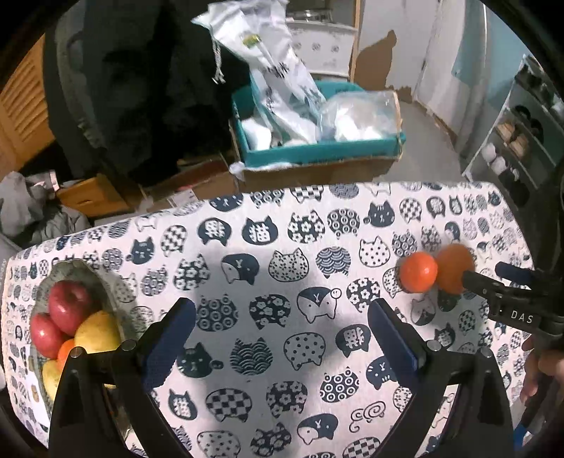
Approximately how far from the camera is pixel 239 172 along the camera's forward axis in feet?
1.224

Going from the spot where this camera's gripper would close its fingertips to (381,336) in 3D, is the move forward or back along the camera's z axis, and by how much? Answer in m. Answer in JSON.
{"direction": "back", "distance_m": 0.042}

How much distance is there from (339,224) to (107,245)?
0.992 ft

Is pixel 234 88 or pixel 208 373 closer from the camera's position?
pixel 208 373

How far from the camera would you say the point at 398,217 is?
252mm

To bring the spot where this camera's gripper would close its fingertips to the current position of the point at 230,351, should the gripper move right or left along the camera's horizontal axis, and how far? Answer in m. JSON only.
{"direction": "left", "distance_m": 0.043}

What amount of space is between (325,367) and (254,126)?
0.446 meters

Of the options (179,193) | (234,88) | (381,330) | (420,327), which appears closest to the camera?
(381,330)

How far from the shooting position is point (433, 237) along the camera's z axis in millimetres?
245

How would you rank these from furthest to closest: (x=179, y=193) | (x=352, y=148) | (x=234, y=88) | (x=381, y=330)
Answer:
(x=179, y=193) → (x=234, y=88) → (x=352, y=148) → (x=381, y=330)

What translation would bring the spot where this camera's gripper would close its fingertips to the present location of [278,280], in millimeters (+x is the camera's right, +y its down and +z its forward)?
(-2, 8, 83)

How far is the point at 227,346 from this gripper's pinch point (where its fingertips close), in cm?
8.6

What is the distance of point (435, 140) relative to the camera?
1030 millimetres

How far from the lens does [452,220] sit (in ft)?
0.835

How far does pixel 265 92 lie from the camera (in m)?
0.341

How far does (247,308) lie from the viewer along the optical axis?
0.627 ft

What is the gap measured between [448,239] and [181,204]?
61.1cm

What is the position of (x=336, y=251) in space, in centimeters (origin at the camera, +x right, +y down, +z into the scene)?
(6.3, 1.5, 23.5)

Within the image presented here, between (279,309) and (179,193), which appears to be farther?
(179,193)

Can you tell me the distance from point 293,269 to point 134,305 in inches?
7.31

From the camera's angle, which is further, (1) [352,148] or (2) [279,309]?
(1) [352,148]

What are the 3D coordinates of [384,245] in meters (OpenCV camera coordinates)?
(0.125, 0.009, 0.241)

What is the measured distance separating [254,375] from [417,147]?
1288 millimetres

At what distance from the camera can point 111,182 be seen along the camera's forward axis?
0.536m

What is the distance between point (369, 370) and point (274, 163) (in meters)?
0.339

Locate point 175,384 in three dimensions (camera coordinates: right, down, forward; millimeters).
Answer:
(-100, 138, 152)

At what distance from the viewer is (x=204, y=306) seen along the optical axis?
0.601 ft
